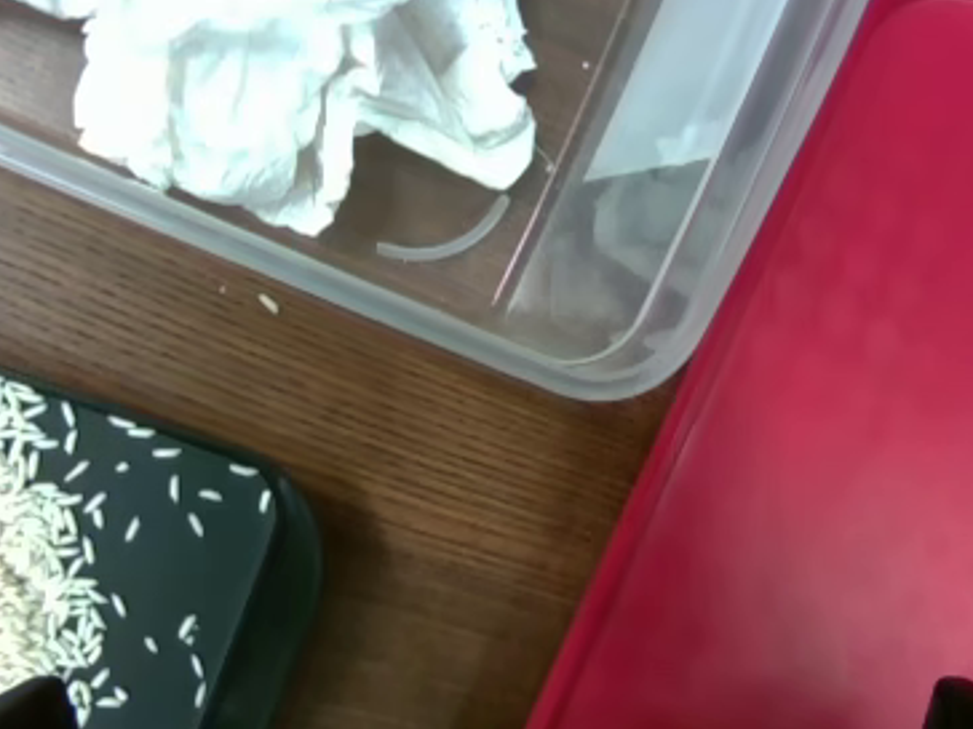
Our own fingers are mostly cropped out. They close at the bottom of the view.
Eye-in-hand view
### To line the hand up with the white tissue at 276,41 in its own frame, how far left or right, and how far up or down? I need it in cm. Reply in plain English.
Move 4.6 cm to the left and 6.3 cm up.

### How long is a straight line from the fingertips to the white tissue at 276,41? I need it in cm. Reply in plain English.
Estimated at 14.5 cm.

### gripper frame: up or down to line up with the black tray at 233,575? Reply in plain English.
To aim directly at the black tray at 233,575, the end effector must shift, in its own frame, down.

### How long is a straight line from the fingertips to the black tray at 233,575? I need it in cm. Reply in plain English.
Estimated at 15.0 cm.

